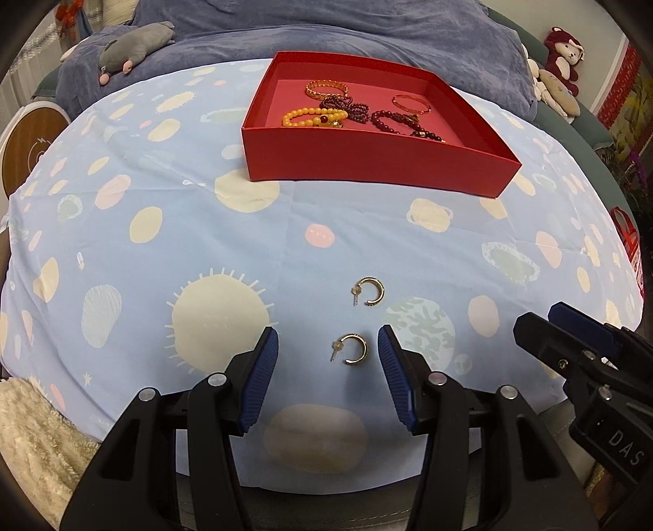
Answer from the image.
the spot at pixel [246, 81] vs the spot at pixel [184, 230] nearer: the spot at pixel [184, 230]
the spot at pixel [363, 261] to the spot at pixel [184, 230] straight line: 0.13m
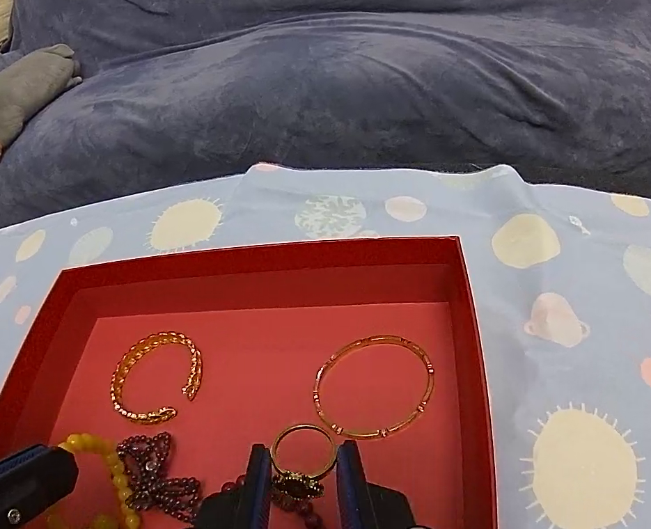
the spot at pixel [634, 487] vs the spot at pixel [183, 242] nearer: the spot at pixel [634, 487]
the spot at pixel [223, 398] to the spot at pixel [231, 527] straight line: 0.14m
